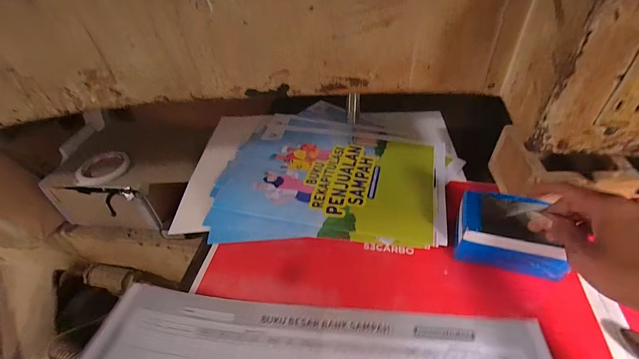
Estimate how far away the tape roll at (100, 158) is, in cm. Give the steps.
Edge pixels: (75, 180), (129, 157)
Real span ≈ 12.2 cm
Span in the image = √((129 - 75)² + (180 - 157)²) = 59 px
Focal length ≈ 320 px
Depth = focal length × real span / span in the image = 320 × 12.2 / 59 = 66.2 cm
